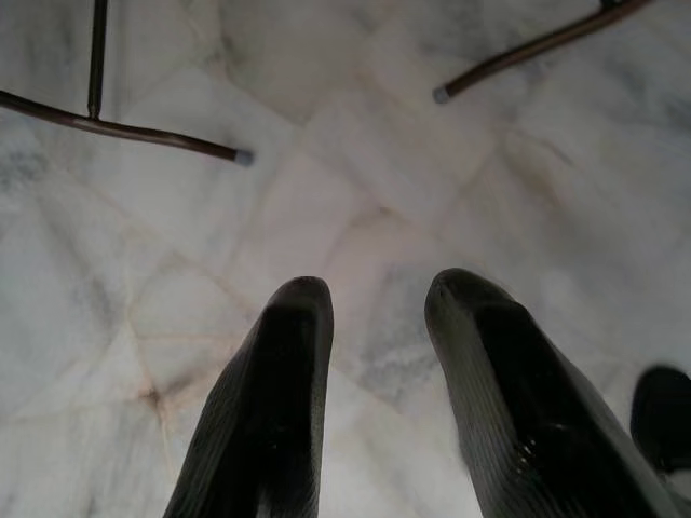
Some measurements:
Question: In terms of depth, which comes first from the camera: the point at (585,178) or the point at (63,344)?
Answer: the point at (585,178)

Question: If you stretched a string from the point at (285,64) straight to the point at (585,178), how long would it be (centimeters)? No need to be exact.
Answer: 55 cm

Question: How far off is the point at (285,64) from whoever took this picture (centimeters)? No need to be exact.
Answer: 80 cm

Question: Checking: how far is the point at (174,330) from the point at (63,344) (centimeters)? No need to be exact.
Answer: 23 cm

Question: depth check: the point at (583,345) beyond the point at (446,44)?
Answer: no

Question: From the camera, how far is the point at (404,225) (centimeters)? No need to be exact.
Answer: 69 cm

